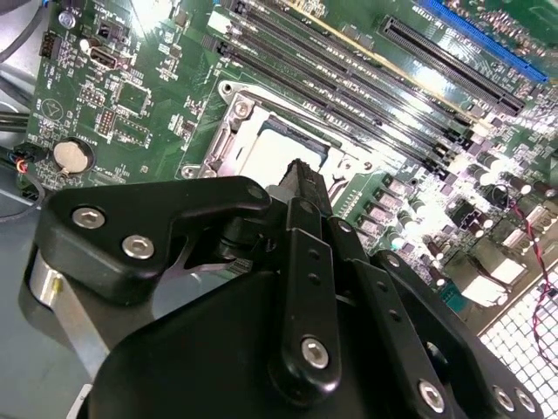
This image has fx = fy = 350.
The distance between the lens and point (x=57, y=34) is 18.2 centimeters.
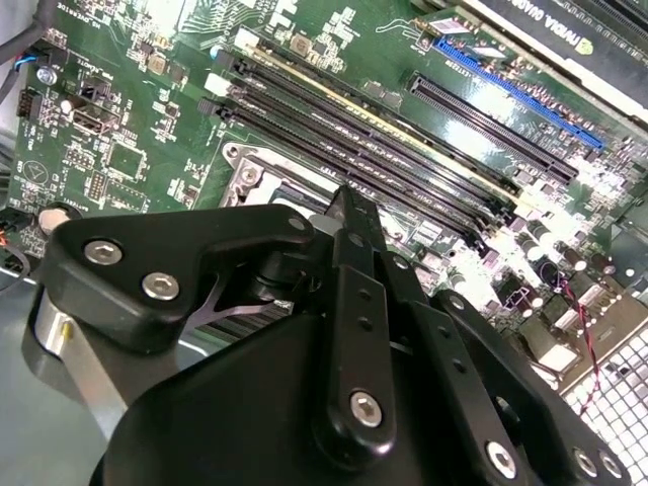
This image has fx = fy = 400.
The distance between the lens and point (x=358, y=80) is 17.8 centimeters.
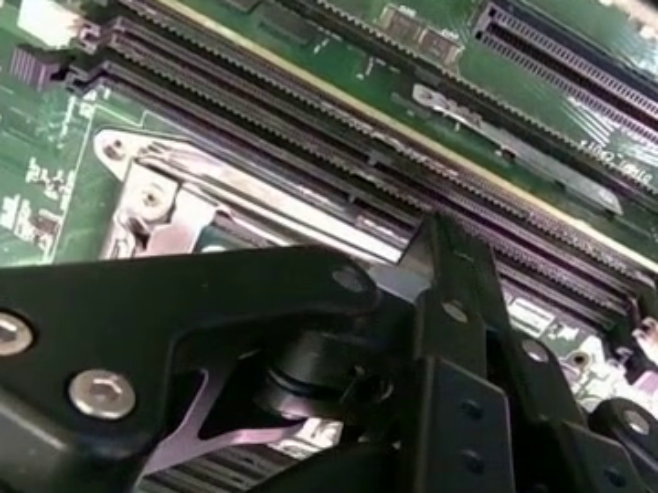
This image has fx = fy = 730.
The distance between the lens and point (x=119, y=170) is 17.7 centimeters.
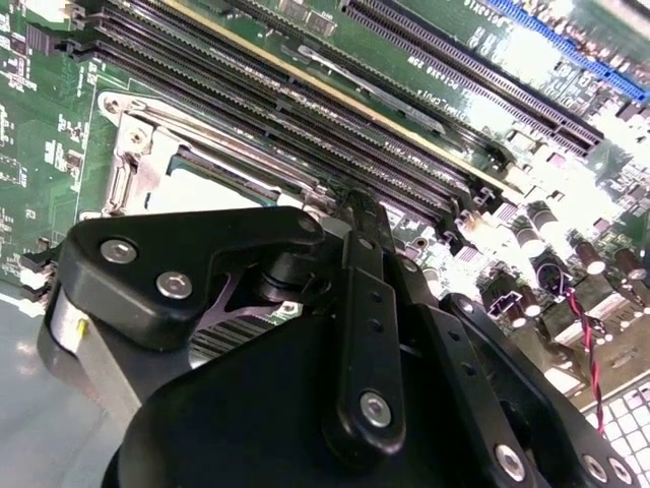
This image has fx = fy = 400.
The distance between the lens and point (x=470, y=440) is 6.7 centimeters.
